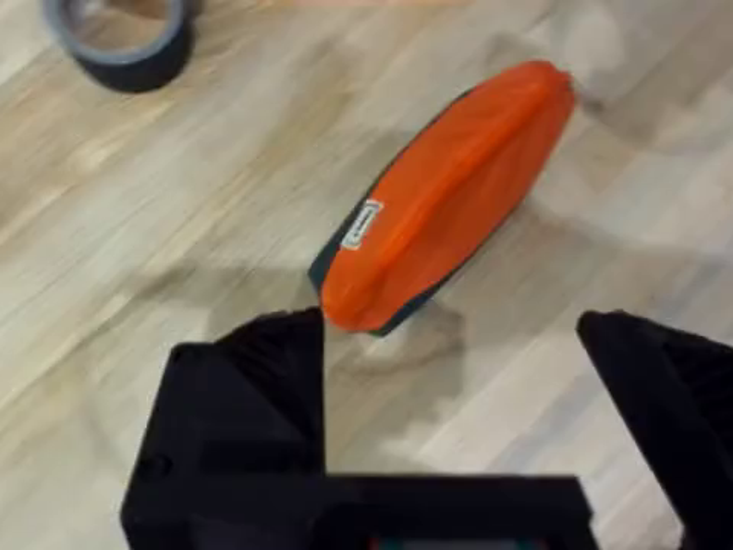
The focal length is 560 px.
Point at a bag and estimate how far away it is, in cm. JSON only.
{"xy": [443, 194], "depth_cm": 33.9}
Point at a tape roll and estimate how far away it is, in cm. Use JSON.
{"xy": [124, 37], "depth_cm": 42.0}
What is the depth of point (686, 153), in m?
0.46
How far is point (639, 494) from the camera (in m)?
0.43
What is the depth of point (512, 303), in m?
0.44
